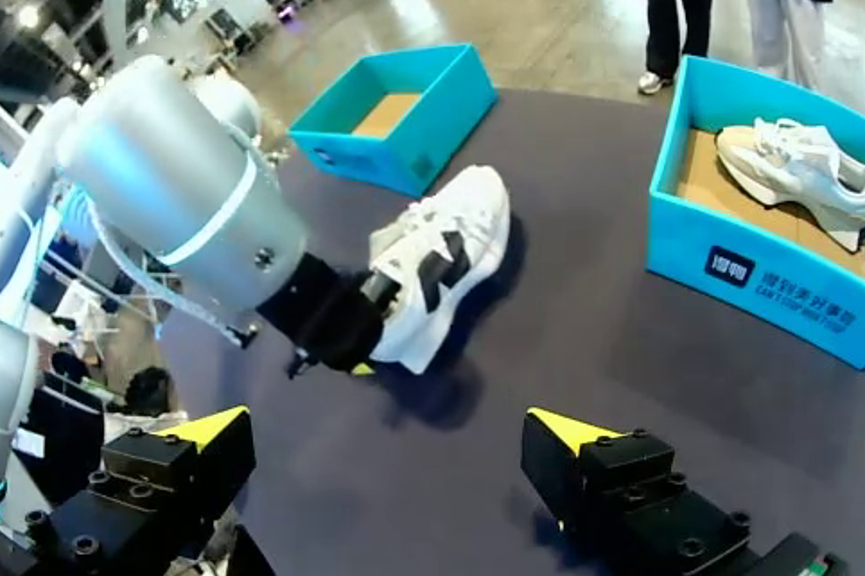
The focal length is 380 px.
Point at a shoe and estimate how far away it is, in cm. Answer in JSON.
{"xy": [445, 244], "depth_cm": 42.6}
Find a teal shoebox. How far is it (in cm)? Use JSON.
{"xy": [422, 106], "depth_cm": 59.8}
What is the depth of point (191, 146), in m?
0.193
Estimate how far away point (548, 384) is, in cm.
40.0
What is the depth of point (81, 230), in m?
2.445
